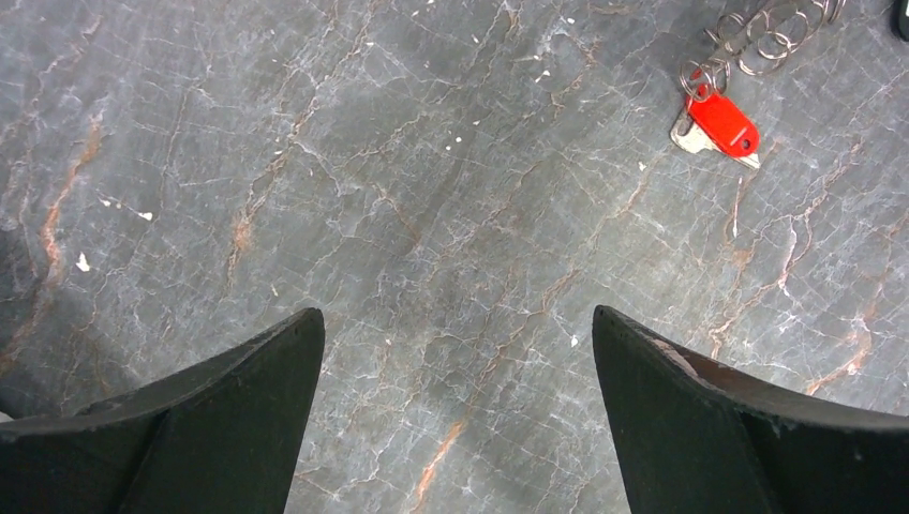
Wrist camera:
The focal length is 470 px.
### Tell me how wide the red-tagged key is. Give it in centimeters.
2

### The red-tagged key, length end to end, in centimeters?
4

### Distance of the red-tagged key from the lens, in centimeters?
25

